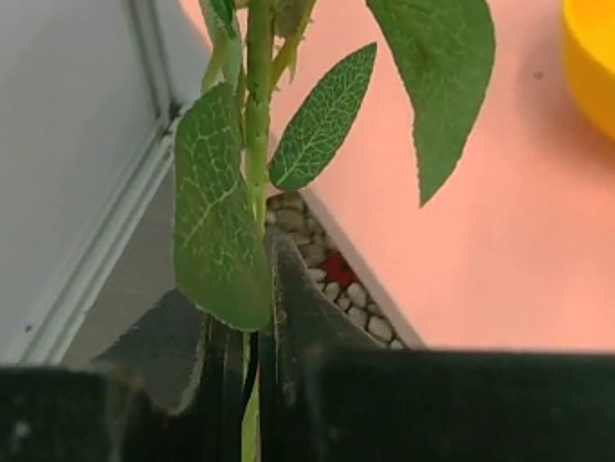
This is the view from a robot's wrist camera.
1. Is the surface at (484, 27) nearer to the camera than the surface at (103, 195), or the other way round?
The surface at (484, 27)
2. Which is closer: the surface at (444, 101), the surface at (588, 15)?
The surface at (444, 101)
3. Need to know the nearer one: the surface at (11, 121) or the surface at (134, 24).
The surface at (11, 121)
4. Compute the depth of the surface at (374, 275) in camera coordinates.
27.1 cm
5. how far between the surface at (11, 121) and the surface at (134, 24)
21.1 cm
